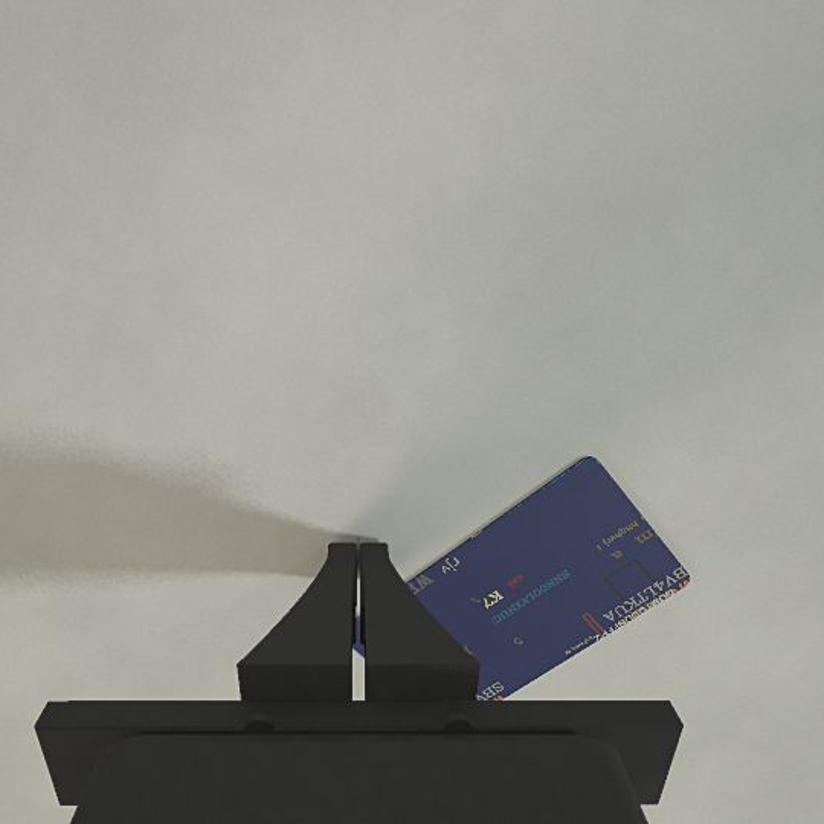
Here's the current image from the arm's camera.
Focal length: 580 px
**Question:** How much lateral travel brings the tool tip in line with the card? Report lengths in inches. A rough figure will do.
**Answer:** My estimate is 2 inches to the right.

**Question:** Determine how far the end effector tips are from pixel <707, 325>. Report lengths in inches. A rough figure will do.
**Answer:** Roughly 4 inches.

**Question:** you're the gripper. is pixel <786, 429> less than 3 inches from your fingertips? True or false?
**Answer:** false

